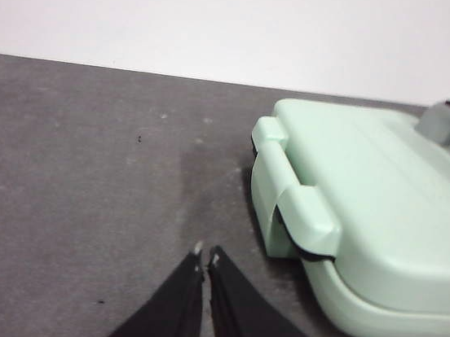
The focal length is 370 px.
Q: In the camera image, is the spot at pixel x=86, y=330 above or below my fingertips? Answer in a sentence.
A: The spot at pixel x=86, y=330 appears below the fingertips in the camera image.
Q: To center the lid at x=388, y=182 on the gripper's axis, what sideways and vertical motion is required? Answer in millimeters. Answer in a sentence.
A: The sideways and vertical offset from the gripper's axis to the lid at x=388, y=182 is 131 millimeters right and 32 millimeters down.
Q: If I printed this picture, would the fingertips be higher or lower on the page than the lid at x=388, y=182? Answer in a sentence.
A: In the picture, the fingertips appear lower than the lid at x=388, y=182.
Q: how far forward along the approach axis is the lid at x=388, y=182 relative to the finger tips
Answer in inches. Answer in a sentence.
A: The along-axis distance from the fingertips to the lid at x=388, y=182 works out to 5.7 inches.
